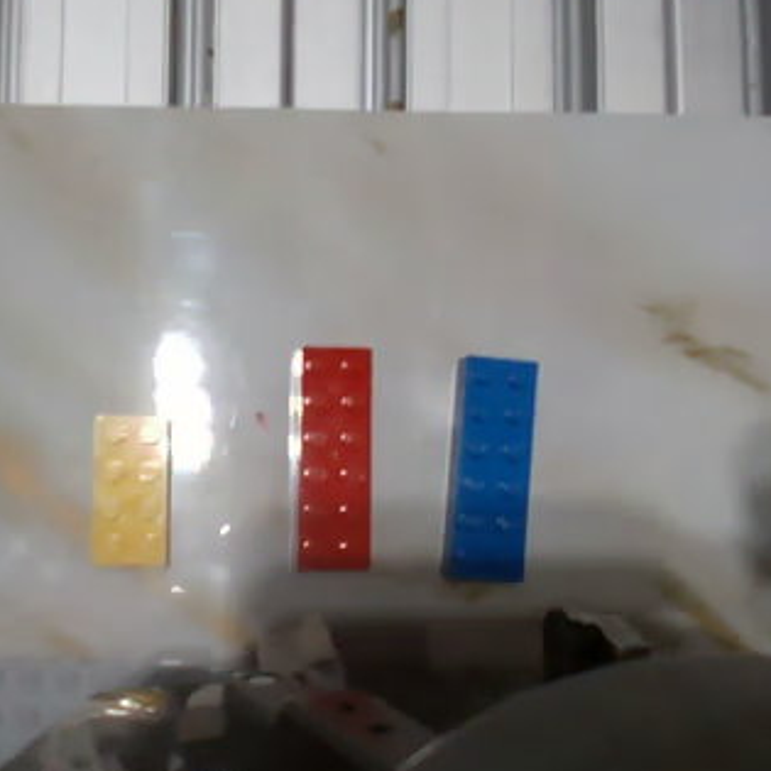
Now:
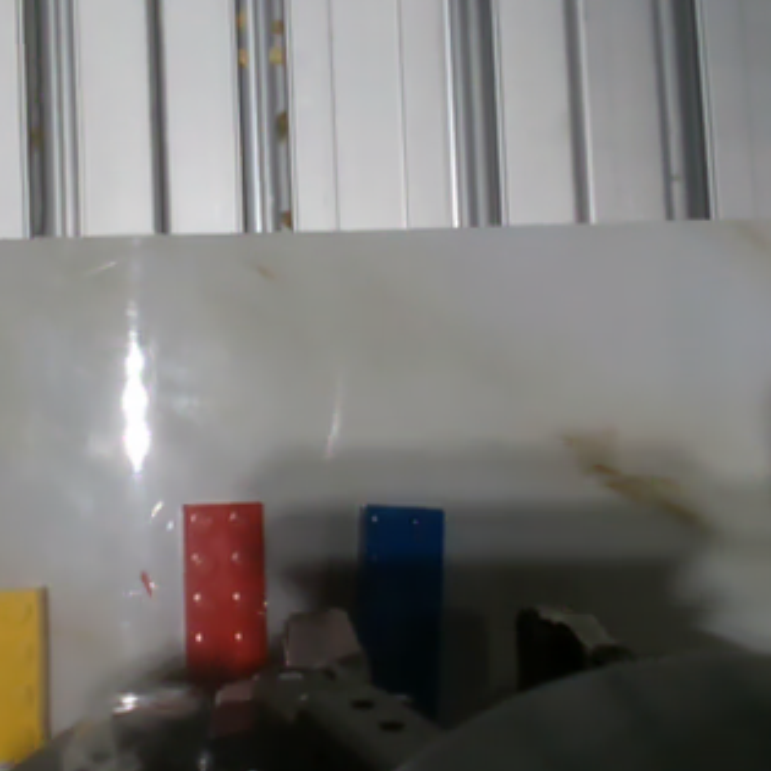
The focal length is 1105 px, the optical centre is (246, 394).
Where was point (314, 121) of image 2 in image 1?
[428, 13]
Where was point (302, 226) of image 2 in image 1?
[415, 106]
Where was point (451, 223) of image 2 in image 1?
[550, 107]
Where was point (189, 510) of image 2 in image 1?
[307, 352]
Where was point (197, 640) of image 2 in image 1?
[305, 473]
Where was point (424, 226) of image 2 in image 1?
[527, 110]
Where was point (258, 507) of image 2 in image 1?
[368, 353]
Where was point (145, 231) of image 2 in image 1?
[272, 104]
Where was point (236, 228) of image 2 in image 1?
[354, 105]
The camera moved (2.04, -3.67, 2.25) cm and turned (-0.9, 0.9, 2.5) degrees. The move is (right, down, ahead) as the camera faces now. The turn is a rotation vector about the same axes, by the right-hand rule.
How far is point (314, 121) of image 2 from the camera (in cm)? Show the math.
Same point in image 1: (428, 13)
Lens distortion: small
Without the rotation = (428, 13) rotated by (0.9, -0.9, -2.5) degrees = (394, -13)
Disparity in y = -13 - 121 = -134 px
Pixels from centre = -13 - 394 = -407 px
Depth = (focal length * move down - pixels from centre * move ahead) / disparity = (1105 * (-3.67) - (-407) * 2.25) / (-134) = (-4055.35 - (-915.75)) / (-134) = -3139.6 / (-134) = 23.4 cm
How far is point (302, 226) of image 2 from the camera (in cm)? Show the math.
Same point in image 1: (415, 106)
Lens distortion: small
Without the rotation = (415, 106) rotated by (0.9, -0.9, -2.5) degrees = (385, 81)
Disparity in y = 81 - 226 = -145 px
Pixels from centre = 81 - 394 = -313 px
Depth = (focal length * move down - pixels from centre * move ahead) / disparity = (1105 * (-3.67) - (-313) * 2.25) / (-145) = (-4055.35 - (-704.25)) / (-145) = -3351.1 / (-145) = 23.1 cm
